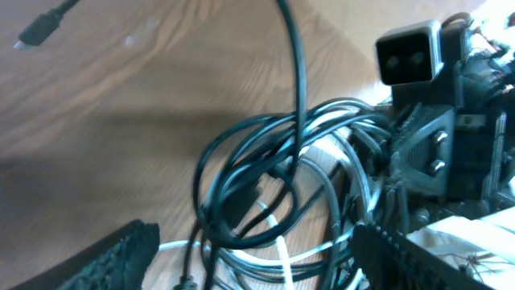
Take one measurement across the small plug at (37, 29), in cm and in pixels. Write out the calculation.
True span ≈ 2.4 cm
Edges: (31, 23), (45, 38)
Span in pixels = √((45 - 31)² + (38 - 23)²) = 21 px
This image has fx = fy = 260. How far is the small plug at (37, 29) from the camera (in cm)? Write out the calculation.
Depth = focal length · true span / span in pixels = 260 · 2.4 / 21 = 29.7 cm
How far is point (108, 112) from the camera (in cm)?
32.1
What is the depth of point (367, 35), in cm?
77.5
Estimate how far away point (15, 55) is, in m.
0.29
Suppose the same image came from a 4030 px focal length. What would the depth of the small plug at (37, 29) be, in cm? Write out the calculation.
Depth = focal length · true span / span in pixels = 4030 · 2.4 / 21 = 460.6 cm
